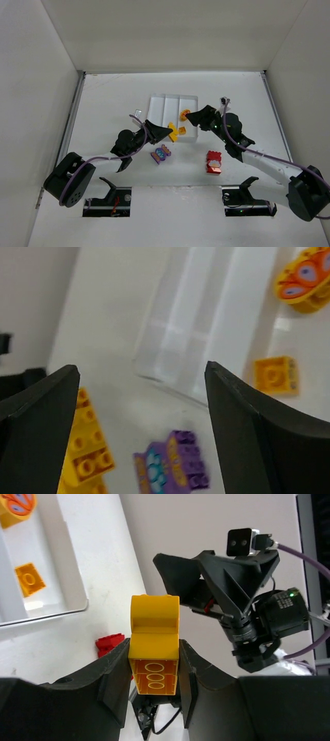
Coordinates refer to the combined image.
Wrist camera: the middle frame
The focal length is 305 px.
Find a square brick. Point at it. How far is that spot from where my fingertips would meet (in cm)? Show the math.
Where the fingertips would meet: at (141, 369), depth ~ 14.9 cm
Square brick: at (277, 375), depth ~ 26.7 cm
Forward = object depth - fingertip depth = 26.7 - 14.9 = 11.8 cm
Right of the fingertips ~ 11.5 cm
Down from the fingertips ~ 2.1 cm
Total distance = sqrt(forward**2 + right**2 + down**2) = sqrt(11.8**2 + 11.5**2 + 2.1**2) = 16.6 cm
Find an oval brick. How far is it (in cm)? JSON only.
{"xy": [313, 275], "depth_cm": 25.5}
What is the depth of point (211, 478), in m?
0.32
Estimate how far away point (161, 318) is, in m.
0.42
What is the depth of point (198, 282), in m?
0.41
